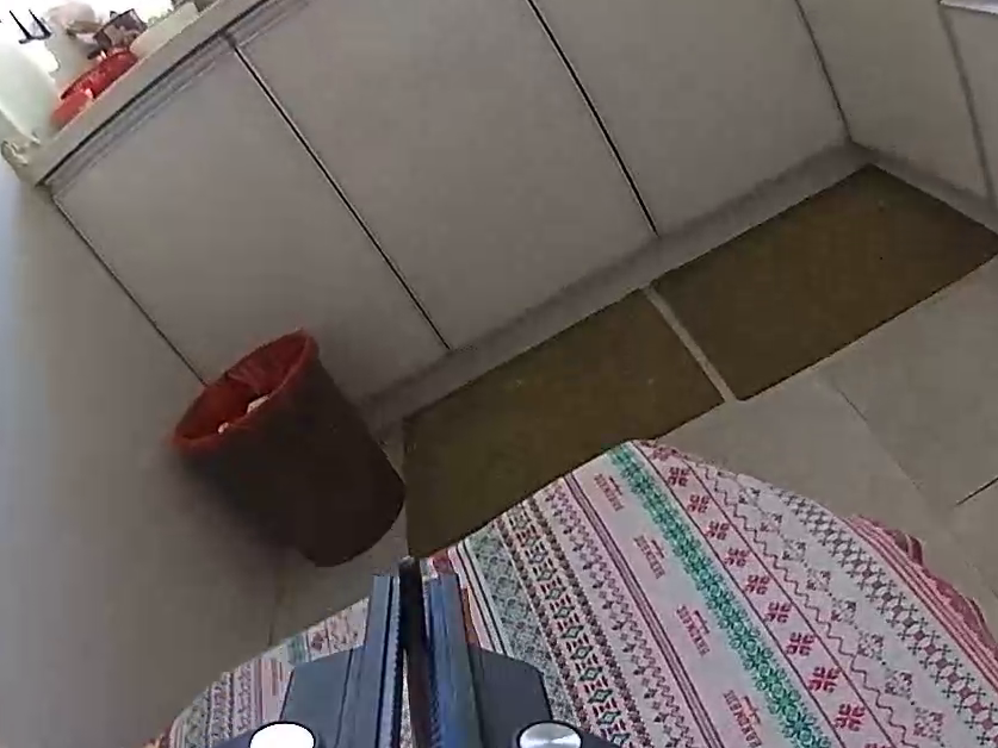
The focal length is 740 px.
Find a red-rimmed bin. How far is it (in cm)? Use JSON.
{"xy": [273, 431], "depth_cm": 97.1}
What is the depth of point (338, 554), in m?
1.11
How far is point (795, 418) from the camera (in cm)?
81.5
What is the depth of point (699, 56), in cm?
95.3
